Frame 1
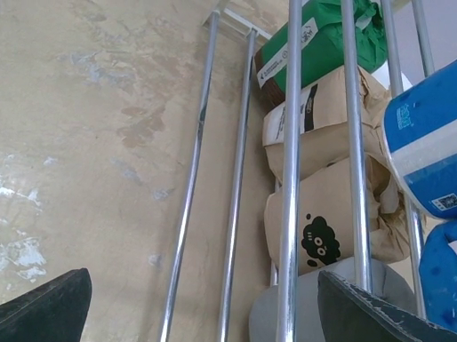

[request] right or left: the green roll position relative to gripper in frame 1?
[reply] right
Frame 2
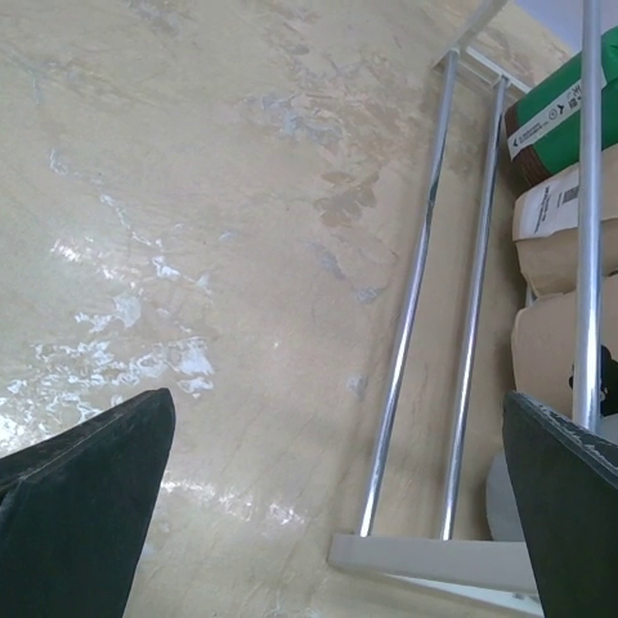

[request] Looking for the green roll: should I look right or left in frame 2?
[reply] right
